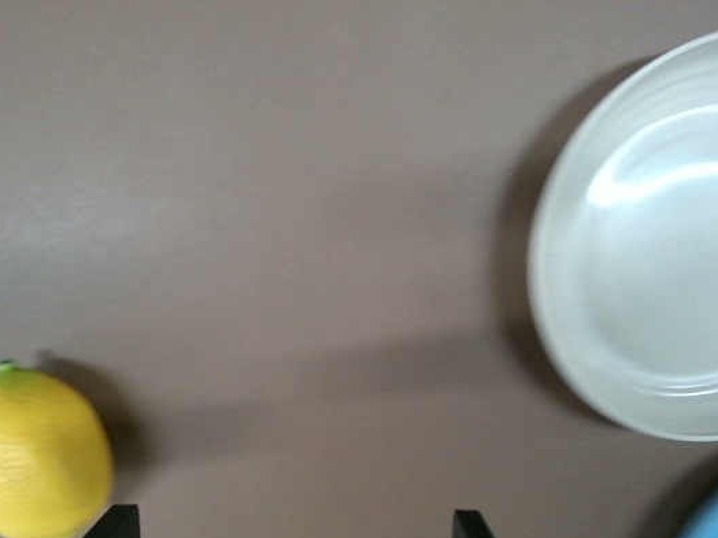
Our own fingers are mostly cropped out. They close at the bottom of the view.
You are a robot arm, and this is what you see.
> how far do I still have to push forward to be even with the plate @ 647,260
About 11.6 centimetres, forward only.
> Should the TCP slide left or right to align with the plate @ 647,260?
Right, I think.
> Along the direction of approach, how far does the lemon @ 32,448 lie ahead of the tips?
7.5 centimetres more.
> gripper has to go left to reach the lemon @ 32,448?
yep
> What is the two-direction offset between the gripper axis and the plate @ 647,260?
Move 17.3 centimetres right and 9.0 centimetres up.
